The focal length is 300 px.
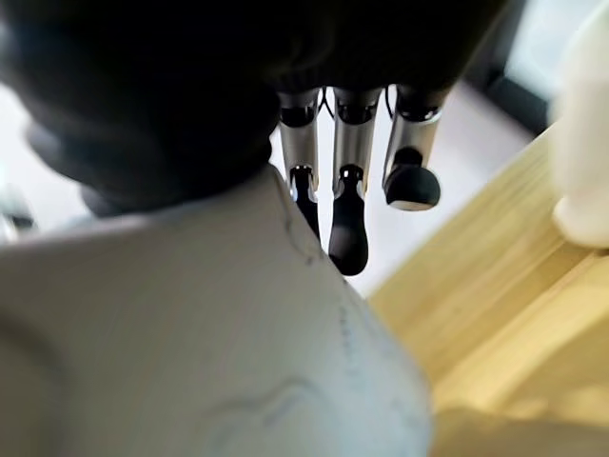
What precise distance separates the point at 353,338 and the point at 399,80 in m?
0.07

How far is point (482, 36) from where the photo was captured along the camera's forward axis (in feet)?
0.20

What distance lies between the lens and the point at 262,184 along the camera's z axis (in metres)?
0.06

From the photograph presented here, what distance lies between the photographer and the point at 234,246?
6.1 centimetres

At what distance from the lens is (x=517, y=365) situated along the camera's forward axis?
0.11 meters

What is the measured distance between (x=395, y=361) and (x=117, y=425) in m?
0.09

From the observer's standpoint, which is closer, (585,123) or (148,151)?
(148,151)

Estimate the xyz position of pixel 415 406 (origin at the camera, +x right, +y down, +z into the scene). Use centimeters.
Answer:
(4.6, 6.1, 11.1)

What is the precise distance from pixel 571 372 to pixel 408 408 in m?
0.05

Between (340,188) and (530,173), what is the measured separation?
12.7 cm

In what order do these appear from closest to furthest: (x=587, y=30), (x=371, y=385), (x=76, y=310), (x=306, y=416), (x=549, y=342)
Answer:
(x=76, y=310) → (x=306, y=416) → (x=371, y=385) → (x=549, y=342) → (x=587, y=30)

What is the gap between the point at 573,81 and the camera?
0.499 ft

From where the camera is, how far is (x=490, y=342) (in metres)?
0.15

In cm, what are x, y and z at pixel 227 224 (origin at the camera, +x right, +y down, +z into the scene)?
(-1.3, -0.4, 6.0)

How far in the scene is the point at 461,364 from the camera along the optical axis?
15.6cm

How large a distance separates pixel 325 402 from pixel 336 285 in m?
0.03

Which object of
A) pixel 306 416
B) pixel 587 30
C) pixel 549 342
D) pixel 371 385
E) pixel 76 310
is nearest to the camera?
pixel 76 310

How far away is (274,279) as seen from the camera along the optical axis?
6.7 cm

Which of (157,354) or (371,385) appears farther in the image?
(371,385)

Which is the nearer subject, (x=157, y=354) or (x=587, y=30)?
(x=157, y=354)

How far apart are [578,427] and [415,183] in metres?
0.08

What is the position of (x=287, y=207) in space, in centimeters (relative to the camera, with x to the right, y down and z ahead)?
(-0.1, -0.8, 6.9)

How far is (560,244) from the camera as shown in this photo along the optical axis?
6.34 inches
